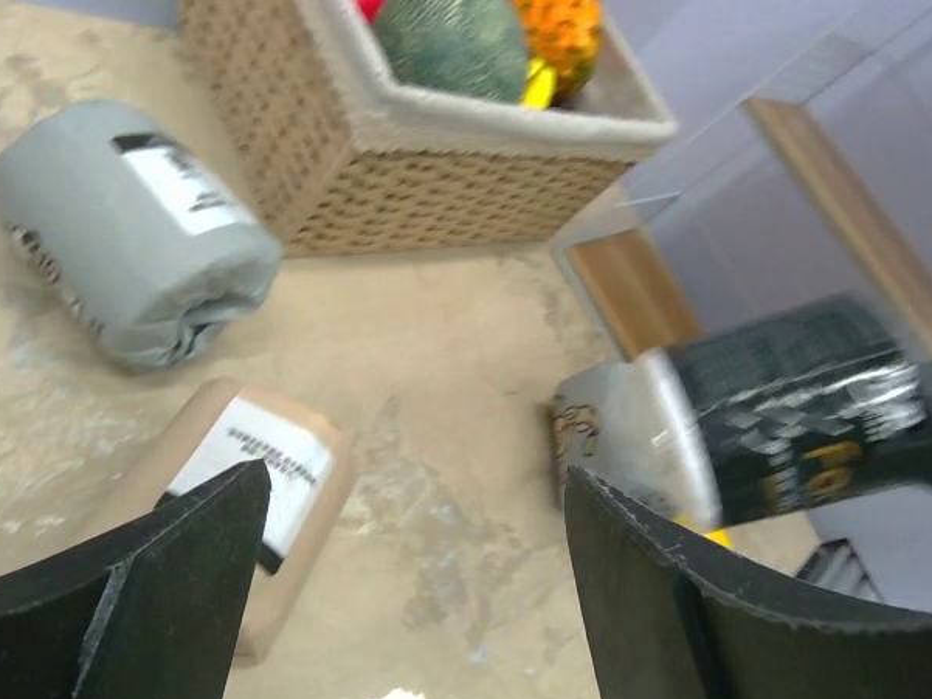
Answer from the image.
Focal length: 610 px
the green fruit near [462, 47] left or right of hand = right
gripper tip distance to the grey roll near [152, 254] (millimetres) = 231
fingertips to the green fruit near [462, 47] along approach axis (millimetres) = 341
